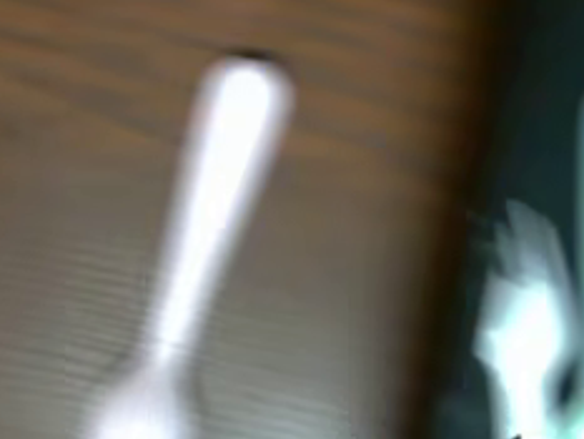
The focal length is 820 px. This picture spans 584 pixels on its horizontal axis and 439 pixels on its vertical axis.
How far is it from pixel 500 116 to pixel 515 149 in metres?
0.012

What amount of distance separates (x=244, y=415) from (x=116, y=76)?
0.124 meters

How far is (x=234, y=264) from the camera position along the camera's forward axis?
27.7 cm

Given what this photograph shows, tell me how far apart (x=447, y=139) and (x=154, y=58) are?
100 millimetres

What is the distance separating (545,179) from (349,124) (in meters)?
0.065

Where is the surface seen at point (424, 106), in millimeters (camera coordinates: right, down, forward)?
(43, -37, 269)

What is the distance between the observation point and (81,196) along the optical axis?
0.272 meters

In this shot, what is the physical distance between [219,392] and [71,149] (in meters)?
0.098

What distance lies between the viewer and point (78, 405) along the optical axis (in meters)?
0.284

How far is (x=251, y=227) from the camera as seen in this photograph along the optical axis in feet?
0.900

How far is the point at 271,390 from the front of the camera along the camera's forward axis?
285 millimetres

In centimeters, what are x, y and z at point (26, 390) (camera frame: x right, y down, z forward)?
(-9.4, 6.0, 28.3)

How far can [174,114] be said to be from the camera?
0.877 feet

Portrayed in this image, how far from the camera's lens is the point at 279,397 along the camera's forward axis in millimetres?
285

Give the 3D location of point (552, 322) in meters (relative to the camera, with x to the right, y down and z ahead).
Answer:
(0.085, 0.034, 0.277)

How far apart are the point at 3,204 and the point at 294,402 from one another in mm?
121

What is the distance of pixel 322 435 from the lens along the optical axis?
28.8 centimetres

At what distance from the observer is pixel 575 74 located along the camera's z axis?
0.861 ft
